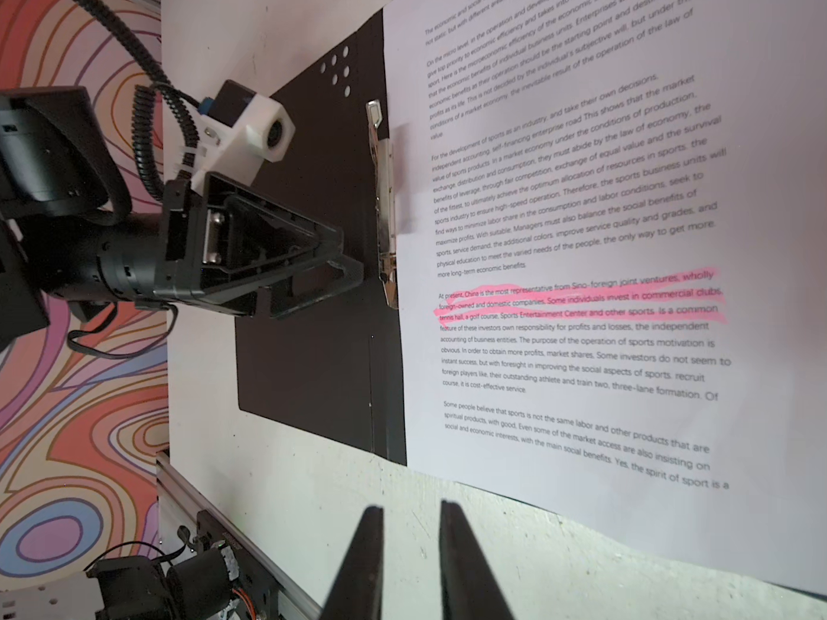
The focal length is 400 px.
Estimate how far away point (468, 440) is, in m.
0.248
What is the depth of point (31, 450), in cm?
57.6
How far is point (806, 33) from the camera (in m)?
0.145
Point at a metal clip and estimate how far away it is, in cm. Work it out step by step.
Pixel: (378, 144)
Endpoints: (376, 100), (393, 308)
Size in the image = sqrt((393 - 376)^2 + (308 - 100)^2) = 209 px
Real size: about 14.6 cm
Depth = focal length * real size / size in the image = 400 * 14.6 / 209 = 27.9 cm
